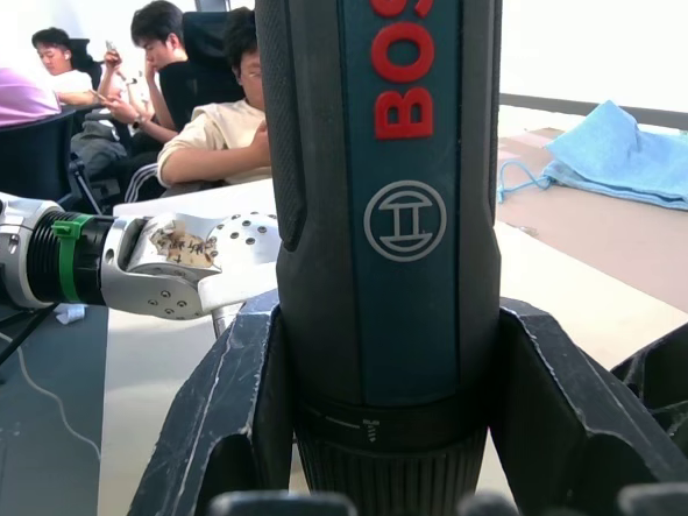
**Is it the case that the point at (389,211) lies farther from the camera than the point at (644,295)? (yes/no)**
no

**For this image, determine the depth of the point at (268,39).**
around 6.3 centimetres

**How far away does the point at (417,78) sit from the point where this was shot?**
around 5.8 centimetres

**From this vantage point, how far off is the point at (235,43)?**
around 112.0 centimetres

